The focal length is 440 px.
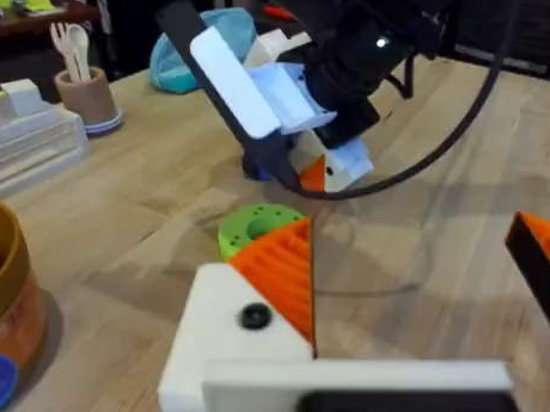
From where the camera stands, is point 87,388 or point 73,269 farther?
point 73,269

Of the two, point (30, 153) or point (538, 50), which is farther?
point (538, 50)

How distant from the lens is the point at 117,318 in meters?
0.351

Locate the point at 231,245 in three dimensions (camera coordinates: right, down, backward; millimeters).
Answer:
(-38, 35, -391)

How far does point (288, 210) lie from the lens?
43.4 centimetres

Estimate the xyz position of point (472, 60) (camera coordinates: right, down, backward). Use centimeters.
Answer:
(78.2, -57.6, -167.4)

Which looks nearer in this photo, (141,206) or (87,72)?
(141,206)

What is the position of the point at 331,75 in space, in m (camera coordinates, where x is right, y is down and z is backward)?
(0.045, -0.103, -0.343)

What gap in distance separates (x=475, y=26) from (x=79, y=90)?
157.3cm

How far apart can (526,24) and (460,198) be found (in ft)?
4.446

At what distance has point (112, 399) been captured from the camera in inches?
11.68

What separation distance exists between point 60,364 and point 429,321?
281mm

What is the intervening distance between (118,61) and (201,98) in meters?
2.447

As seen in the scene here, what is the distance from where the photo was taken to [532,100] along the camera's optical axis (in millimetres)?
725

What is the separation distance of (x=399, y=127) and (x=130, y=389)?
494 millimetres

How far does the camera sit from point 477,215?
464mm

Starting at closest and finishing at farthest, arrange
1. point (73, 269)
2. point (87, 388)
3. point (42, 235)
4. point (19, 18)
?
1. point (87, 388)
2. point (73, 269)
3. point (42, 235)
4. point (19, 18)

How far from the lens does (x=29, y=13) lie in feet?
4.515

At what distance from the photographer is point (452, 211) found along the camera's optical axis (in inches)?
18.46

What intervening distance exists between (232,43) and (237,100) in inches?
19.42

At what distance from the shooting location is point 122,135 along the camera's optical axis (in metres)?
0.585

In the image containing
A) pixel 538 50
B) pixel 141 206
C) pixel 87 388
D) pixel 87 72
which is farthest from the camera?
pixel 538 50

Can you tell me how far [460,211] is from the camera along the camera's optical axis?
469 millimetres
